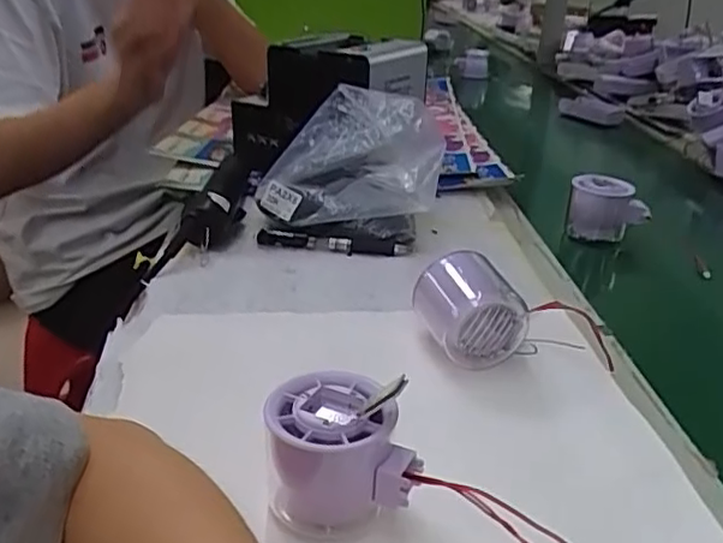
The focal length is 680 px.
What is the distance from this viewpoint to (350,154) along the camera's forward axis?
0.616 metres

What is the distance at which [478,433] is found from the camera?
0.393 m

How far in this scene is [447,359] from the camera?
0.422m

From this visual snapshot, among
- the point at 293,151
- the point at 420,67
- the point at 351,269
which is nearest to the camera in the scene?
the point at 351,269

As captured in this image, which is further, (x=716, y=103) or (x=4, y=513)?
(x=716, y=103)

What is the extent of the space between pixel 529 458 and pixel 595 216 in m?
0.360

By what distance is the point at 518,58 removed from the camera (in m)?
1.921

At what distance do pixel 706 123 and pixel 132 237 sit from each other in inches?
32.17

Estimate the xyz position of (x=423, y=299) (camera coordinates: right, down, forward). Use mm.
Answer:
(41, 19, 448)

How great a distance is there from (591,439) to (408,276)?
0.203 m

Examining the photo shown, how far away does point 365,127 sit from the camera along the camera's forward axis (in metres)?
0.627

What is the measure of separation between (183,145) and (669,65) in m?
0.775

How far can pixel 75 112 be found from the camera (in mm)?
757

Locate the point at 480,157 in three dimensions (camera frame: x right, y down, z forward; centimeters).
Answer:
(15.2, -14.5, 86.2)

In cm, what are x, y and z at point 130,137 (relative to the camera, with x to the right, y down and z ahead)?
(-34.2, -19.8, 100.0)

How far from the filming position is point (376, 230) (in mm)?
594

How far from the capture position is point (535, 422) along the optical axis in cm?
38.6

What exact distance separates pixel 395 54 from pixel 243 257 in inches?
12.57

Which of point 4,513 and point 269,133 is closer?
point 4,513

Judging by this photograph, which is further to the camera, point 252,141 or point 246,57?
point 246,57

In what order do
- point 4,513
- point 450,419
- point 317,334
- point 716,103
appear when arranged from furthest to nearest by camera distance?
point 716,103
point 317,334
point 450,419
point 4,513

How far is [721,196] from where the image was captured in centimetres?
86.1
